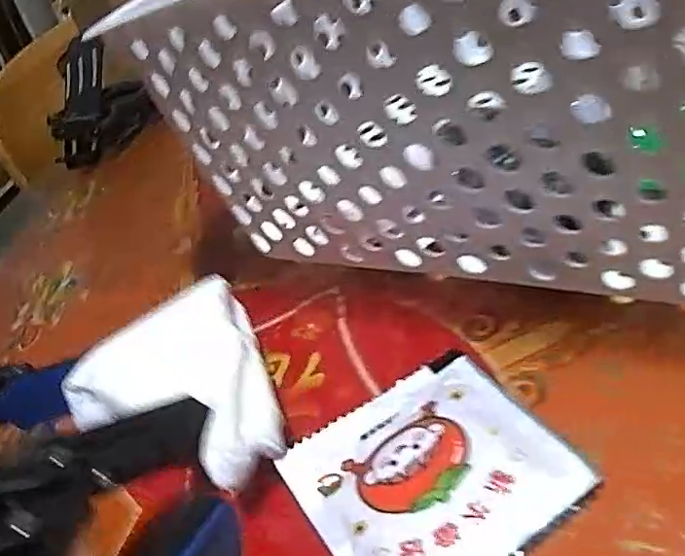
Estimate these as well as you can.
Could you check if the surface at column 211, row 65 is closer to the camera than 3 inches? No
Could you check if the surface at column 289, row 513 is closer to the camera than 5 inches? No
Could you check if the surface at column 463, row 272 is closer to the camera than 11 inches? Yes
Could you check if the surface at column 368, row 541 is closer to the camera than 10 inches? Yes
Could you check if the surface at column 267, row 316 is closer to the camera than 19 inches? Yes
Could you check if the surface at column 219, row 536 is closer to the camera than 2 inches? No
